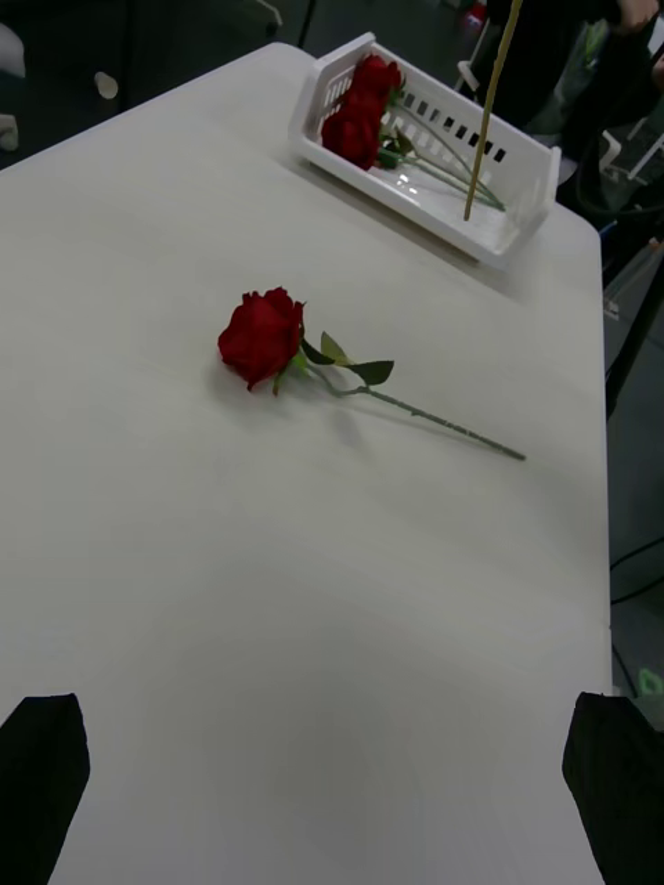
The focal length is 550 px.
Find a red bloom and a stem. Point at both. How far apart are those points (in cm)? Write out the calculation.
Red bloom: at (256, 339), depth ≈ 46.4 cm
Stem: at (335, 392), depth ≈ 52.7 cm
Gap in the image plane ≈ 7.9 cm
Depth gap = 52.7 - 46.4 = 6.3 cm
Distance = √(gap in the image plane² + depth gap²) = √(7.9² + 6.3²) = 10.1 cm
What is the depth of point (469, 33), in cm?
467.1
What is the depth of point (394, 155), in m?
0.817
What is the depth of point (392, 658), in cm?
39.4
